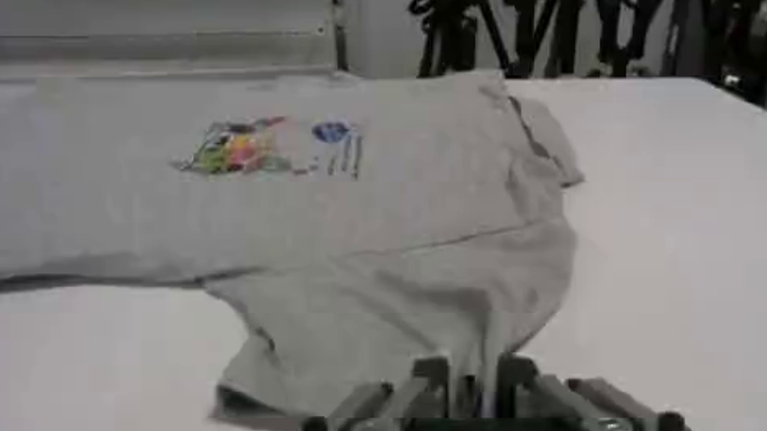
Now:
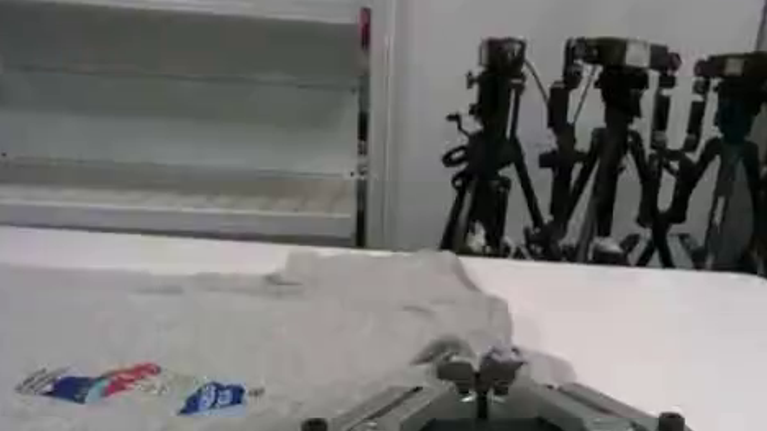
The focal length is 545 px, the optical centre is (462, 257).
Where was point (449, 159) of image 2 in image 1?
[416, 7]
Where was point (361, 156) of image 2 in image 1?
[335, 6]
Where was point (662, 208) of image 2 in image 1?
[621, 44]
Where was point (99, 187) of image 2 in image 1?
[81, 59]
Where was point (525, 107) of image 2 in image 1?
out of view
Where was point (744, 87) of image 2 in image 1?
out of view
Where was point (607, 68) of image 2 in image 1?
out of view
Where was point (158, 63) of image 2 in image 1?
out of view
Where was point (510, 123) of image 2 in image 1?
out of view
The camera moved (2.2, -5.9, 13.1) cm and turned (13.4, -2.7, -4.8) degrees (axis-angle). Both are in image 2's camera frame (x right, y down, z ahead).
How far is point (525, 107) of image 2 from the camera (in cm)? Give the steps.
In image 1: out of view, so can't triangulate
Depth by eye ~ 149.4 cm
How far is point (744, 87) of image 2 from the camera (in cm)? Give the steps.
In image 1: out of view, so can't triangulate
Depth by eye ~ 112.2 cm
